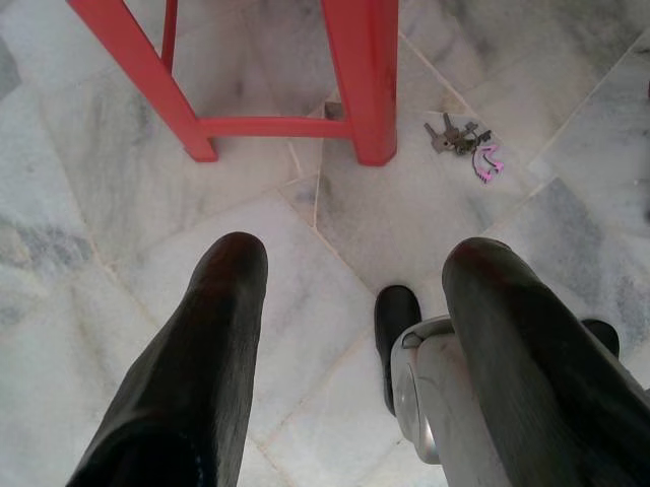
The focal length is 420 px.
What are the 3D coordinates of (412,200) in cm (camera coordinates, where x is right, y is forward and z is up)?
(12.9, 64.0, 6.6)

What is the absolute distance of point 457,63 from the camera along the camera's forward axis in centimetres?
65.4

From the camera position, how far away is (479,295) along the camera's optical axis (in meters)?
0.09

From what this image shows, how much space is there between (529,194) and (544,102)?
5.77 inches

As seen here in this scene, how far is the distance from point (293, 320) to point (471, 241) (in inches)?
21.83

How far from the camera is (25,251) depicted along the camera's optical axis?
682 millimetres

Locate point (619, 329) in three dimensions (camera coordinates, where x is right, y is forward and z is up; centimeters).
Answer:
(42.4, 60.1, -12.6)

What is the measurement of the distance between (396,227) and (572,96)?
13.36 inches

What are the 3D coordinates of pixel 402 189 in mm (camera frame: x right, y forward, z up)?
(114, 642, 84)

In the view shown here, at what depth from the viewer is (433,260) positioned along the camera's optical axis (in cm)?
63.0

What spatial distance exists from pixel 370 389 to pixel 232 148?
432 mm

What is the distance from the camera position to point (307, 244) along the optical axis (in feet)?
2.12

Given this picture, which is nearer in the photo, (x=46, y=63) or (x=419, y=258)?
(x=419, y=258)

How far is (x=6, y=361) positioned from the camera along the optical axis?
0.67 m

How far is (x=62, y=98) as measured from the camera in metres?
0.70

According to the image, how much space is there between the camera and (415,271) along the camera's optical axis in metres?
0.63

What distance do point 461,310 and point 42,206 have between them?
0.78 metres

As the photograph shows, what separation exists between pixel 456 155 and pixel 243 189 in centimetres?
33.8

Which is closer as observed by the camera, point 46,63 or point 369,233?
point 369,233

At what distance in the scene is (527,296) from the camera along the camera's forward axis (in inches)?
2.95

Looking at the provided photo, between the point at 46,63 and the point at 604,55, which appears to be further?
the point at 46,63
